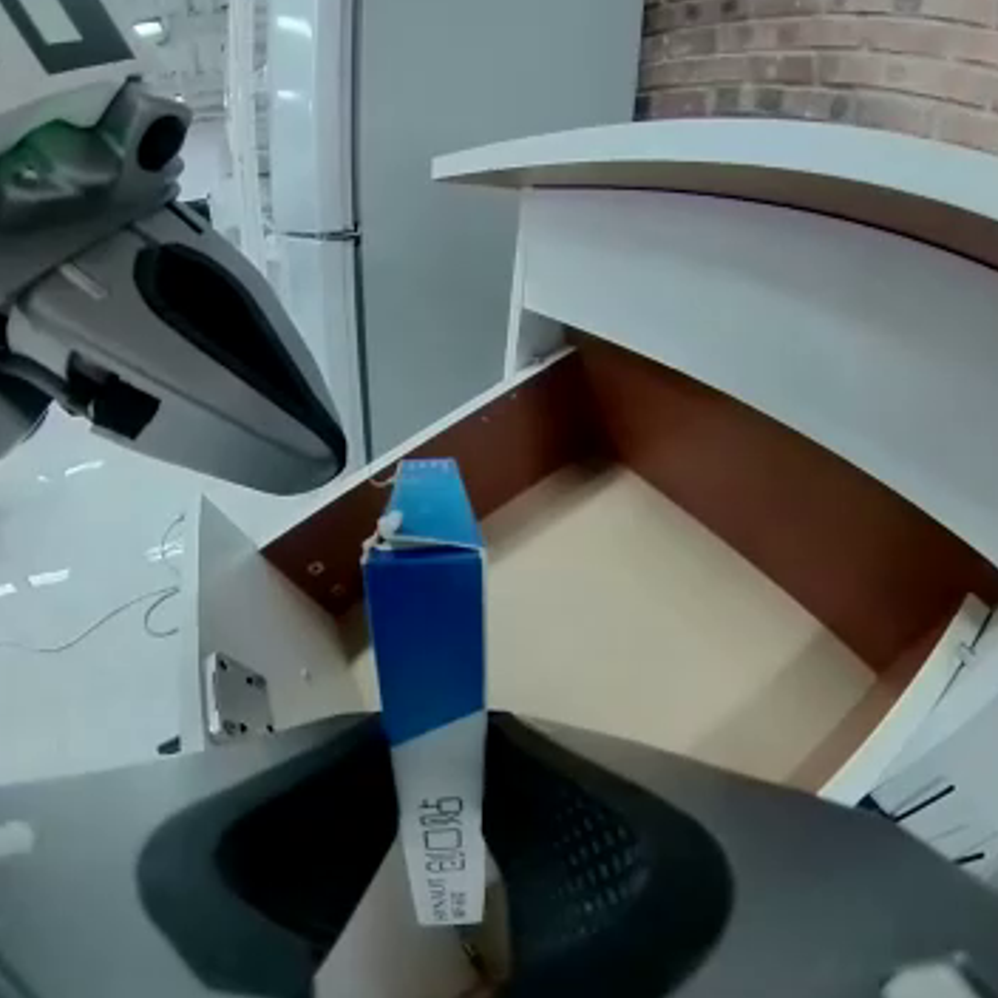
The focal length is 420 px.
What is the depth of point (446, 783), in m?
0.099
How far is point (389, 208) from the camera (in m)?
0.519
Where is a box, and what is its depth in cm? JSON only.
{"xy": [426, 557], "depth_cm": 8.4}
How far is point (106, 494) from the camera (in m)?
1.178
